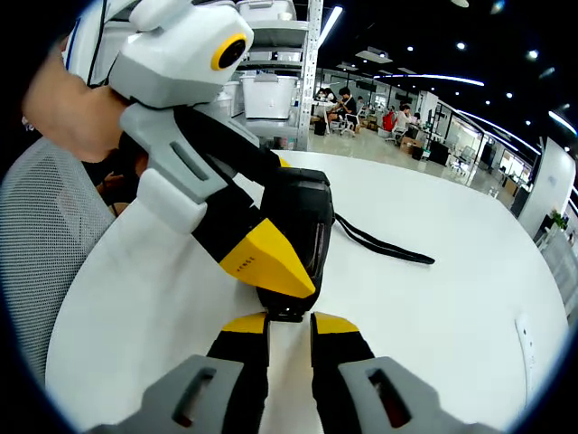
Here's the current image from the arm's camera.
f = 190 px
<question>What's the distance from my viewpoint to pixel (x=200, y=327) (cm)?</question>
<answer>11.3 centimetres.</answer>
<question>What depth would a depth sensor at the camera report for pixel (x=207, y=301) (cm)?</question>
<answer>13.1 centimetres.</answer>
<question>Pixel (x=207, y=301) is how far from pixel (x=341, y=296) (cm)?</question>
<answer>10.9 centimetres.</answer>
